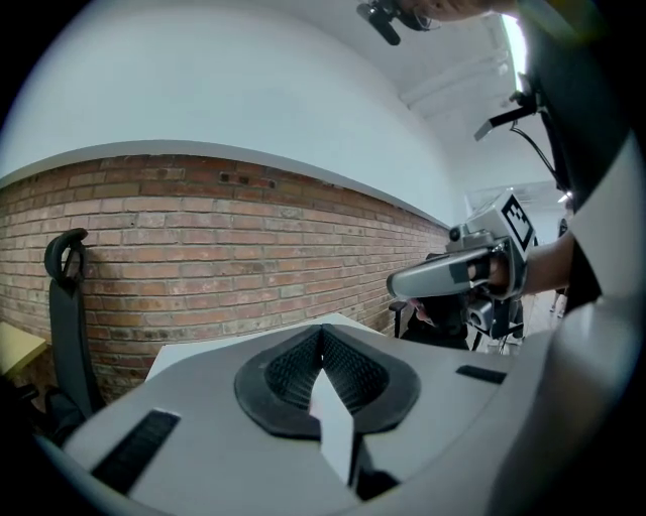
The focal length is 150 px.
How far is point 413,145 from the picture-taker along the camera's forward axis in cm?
114.4

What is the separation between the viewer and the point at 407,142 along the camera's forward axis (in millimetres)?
1067

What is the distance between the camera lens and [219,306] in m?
0.496

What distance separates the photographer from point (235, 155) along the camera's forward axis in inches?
17.31

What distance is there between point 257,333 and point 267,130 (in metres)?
0.794

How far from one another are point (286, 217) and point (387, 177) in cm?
67.8

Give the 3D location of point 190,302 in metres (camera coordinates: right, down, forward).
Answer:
(-0.474, 0.169, 0.436)

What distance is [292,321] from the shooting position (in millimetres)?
664

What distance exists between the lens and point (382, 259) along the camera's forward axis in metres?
1.047

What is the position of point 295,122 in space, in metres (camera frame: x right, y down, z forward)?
(-0.108, -0.543, 0.496)

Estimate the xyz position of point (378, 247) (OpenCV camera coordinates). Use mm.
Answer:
(388, -60, 1015)

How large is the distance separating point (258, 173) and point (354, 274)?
0.721m

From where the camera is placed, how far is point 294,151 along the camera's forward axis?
503mm

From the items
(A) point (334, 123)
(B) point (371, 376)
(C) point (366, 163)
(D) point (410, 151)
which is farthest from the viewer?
(D) point (410, 151)

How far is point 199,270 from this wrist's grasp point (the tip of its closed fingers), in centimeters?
56.6

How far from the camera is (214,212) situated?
484 mm

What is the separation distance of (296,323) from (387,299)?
762mm

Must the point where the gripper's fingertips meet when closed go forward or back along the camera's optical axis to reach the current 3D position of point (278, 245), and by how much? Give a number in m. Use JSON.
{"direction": "forward", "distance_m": 0.518}

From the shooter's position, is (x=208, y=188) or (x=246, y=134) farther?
(x=208, y=188)

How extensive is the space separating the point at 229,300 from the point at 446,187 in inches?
112.23

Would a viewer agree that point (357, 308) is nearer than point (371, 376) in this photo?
No

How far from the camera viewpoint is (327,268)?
2.537 feet

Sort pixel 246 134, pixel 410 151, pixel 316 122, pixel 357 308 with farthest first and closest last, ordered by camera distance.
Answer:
pixel 410 151, pixel 357 308, pixel 316 122, pixel 246 134

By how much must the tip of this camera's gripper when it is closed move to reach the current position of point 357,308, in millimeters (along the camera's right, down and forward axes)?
(217, 279, 802)

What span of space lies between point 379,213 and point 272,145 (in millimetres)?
815

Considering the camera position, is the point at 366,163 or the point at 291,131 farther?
the point at 366,163

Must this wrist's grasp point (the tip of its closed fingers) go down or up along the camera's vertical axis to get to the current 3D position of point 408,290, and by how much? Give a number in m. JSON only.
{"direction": "up", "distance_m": 0.024}
